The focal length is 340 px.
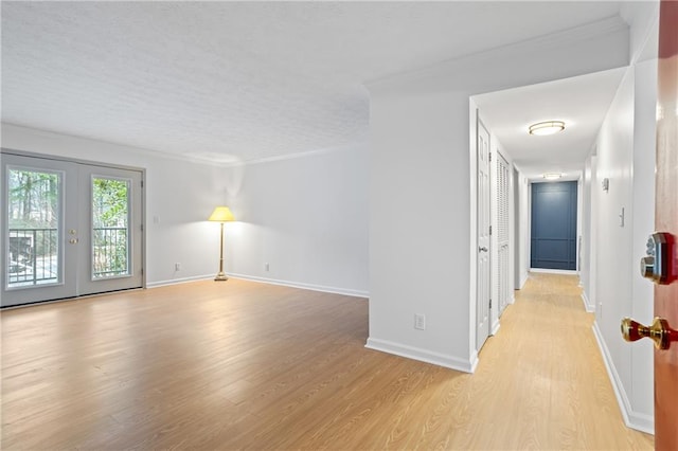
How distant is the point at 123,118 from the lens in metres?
3.95

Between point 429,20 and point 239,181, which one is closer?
point 429,20

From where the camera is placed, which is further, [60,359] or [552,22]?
[60,359]

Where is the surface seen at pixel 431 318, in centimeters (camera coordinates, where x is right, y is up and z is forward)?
(74, -74, 271)

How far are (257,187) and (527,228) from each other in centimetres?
575

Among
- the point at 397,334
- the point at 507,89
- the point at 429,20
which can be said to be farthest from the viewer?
the point at 397,334

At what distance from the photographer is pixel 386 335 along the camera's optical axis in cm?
296

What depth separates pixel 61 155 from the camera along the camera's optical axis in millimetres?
4727

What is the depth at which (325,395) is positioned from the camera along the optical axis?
221 centimetres

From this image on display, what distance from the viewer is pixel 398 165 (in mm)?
2877

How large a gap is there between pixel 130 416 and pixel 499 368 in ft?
8.26

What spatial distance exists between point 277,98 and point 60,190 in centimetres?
363

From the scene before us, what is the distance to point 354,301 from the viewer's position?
4.93 metres

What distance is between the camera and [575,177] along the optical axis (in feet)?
22.9

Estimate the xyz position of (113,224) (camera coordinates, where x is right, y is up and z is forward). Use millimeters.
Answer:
(-3561, 8, 5355)

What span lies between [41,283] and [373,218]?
4.67 m

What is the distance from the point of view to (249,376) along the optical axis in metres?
2.46

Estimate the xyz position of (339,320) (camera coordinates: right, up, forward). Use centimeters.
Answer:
(1, -110, 392)

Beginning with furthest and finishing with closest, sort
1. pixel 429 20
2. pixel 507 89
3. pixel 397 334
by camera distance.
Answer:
pixel 397 334 → pixel 507 89 → pixel 429 20

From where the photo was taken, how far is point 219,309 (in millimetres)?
4363

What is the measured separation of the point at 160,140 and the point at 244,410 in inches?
170

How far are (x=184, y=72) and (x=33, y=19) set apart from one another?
3.04 feet

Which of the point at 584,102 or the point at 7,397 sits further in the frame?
the point at 584,102
